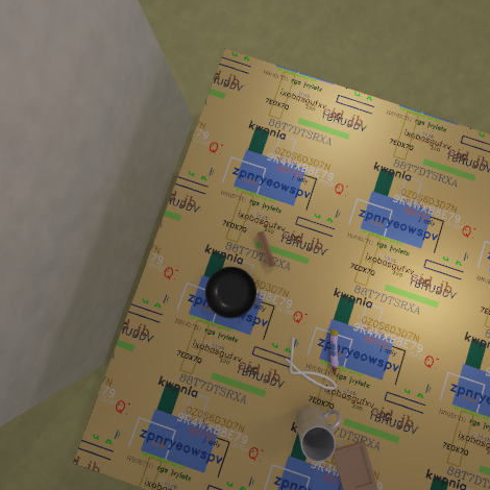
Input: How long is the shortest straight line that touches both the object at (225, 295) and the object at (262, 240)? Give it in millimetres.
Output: 50
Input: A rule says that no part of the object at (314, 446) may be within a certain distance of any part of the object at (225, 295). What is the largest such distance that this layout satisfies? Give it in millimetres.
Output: 272
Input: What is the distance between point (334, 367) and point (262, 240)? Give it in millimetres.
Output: 360
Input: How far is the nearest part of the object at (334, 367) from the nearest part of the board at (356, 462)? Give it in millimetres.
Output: 170
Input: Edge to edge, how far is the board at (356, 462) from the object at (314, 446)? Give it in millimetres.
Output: 49
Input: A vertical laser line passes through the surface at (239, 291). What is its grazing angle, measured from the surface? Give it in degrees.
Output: 89
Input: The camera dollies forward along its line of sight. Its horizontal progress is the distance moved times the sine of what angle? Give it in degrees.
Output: 5
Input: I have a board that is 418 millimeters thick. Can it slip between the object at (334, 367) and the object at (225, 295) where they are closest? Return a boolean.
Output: false
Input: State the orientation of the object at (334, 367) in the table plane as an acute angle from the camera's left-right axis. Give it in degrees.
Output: 89
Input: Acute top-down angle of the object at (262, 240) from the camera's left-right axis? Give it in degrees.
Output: 71
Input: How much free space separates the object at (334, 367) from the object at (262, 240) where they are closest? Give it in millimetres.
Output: 214
